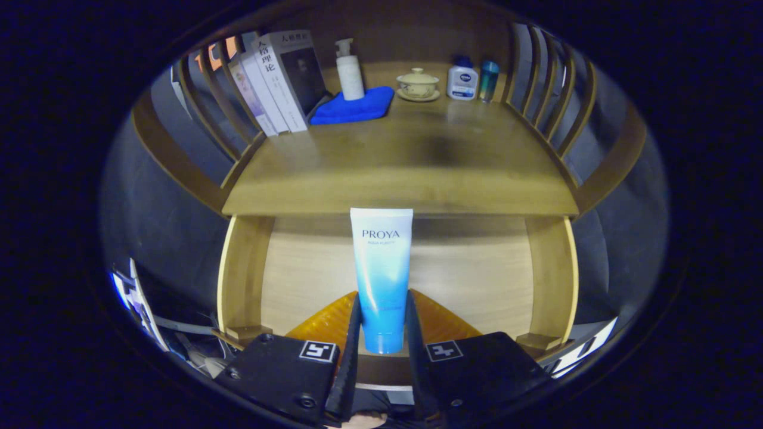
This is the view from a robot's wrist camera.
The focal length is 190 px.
Question: Relative to where the white-to-blue cosmetic tube is, is the blue cloth located at 354,106 farther from the lens or closer to it?
Answer: farther

Question: Considering only width, is the white-to-blue cosmetic tube too wide to pass between fingers opened to 7 centimeters?
Answer: nope

Question: For the open wooden drawer located at 465,280 to reach the white-to-blue cosmetic tube, which depth direction relative to the camera is needed: farther or closer?
Answer: closer

Question: If the lidded tea cup located at 417,83 marks the destination, how far should the open wooden drawer located at 465,280 travel left/right, up/down and forward/back as the camera sees it?
Answer: 6.3 centimeters to the left, 39.4 centimeters up, 0.2 centimeters forward

Question: Direction in the image for moving the blue cloth located at 354,106 to the white-to-blue cosmetic tube? Answer up or down.
Answer: down

